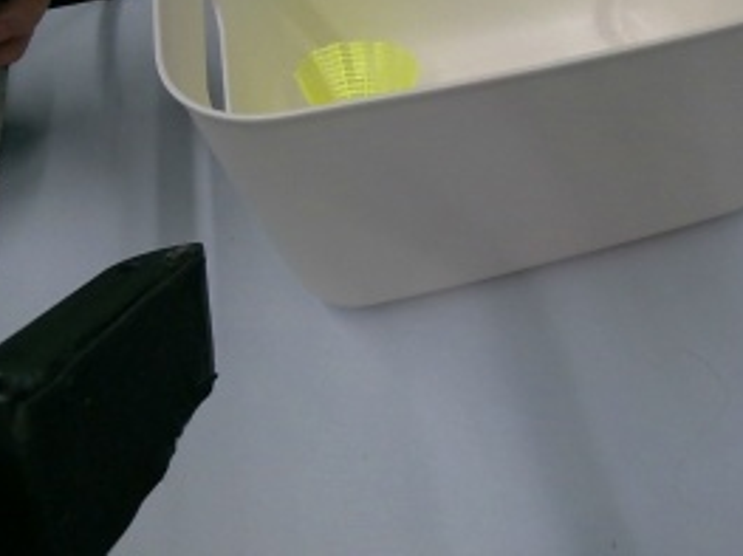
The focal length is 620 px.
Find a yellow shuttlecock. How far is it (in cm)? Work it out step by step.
Pixel: (357, 71)
Edge pixels: (295, 78), (415, 59)
Apparent span = sqrt((415 - 295)^2 + (78 - 59)^2) = 121 px
Physical span ≈ 6.1 cm
Distance = focal length * physical span / apparent span = 620 * 6.1 / 121 = 31.3 cm
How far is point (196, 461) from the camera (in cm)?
26.0
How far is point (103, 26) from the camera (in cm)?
41.1
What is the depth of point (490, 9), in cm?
37.4
